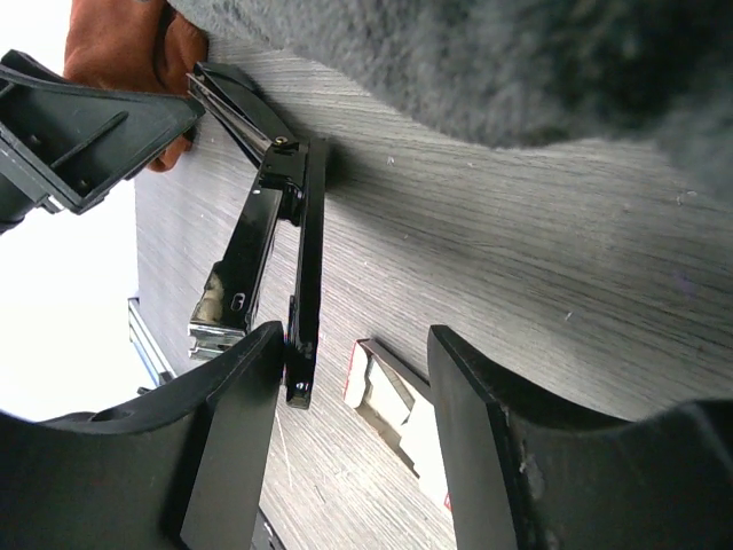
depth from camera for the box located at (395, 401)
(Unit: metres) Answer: 0.21 m
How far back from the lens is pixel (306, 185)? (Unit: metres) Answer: 0.19 m
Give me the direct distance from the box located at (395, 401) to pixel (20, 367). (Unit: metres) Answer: 0.69 m
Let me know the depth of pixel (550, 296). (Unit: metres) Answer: 0.15 m
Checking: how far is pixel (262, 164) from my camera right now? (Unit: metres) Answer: 0.21 m
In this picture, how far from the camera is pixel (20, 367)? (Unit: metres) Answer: 0.66 m
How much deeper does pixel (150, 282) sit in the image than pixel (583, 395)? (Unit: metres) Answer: 0.45 m
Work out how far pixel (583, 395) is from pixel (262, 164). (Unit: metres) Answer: 0.16 m
